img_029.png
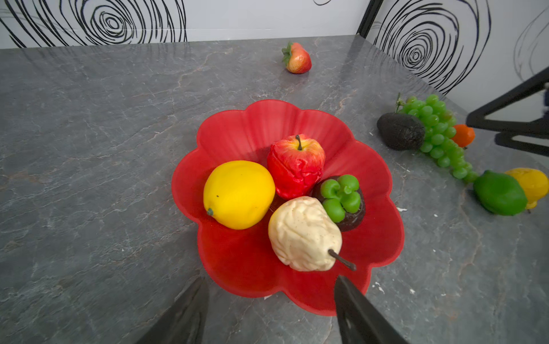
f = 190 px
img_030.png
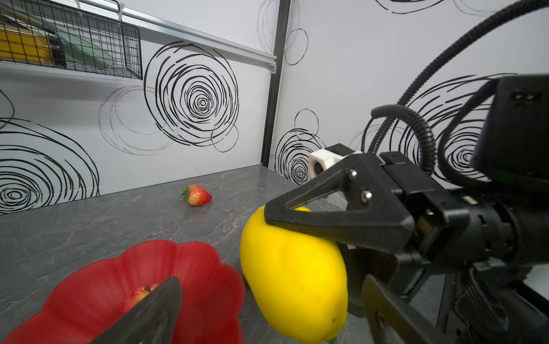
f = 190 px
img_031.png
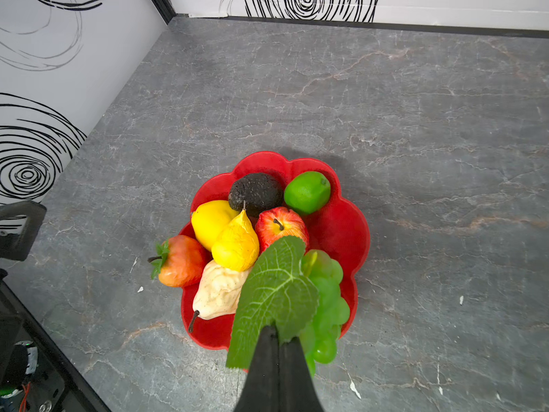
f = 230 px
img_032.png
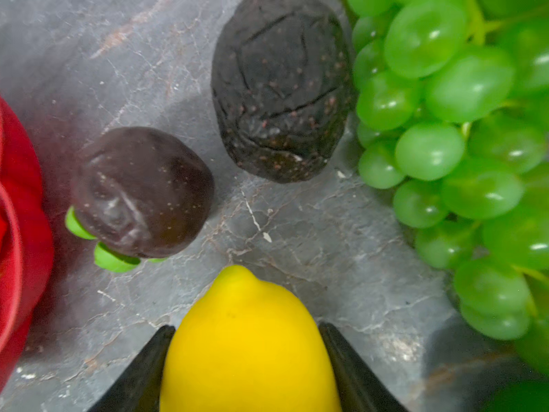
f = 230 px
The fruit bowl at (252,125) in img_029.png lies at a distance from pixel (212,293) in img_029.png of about 20.1 centimetres.
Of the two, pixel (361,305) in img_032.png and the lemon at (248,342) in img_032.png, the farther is pixel (361,305) in img_032.png.
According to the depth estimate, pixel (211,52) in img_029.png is 44.2 centimetres from the camera.
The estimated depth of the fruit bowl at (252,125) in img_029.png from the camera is 28.1 centimetres.
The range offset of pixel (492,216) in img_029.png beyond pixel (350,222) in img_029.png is 9.8 centimetres.
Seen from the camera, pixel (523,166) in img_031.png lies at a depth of 28.4 centimetres.
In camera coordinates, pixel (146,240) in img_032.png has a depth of 8.5 centimetres.
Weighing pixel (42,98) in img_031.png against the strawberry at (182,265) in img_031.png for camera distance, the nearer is the strawberry at (182,265) in img_031.png.
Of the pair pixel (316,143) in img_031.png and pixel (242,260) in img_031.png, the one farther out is pixel (316,143) in img_031.png.
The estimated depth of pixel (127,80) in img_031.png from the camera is 64.8 centimetres.
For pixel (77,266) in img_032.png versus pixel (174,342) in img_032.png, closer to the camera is pixel (174,342) in img_032.png.
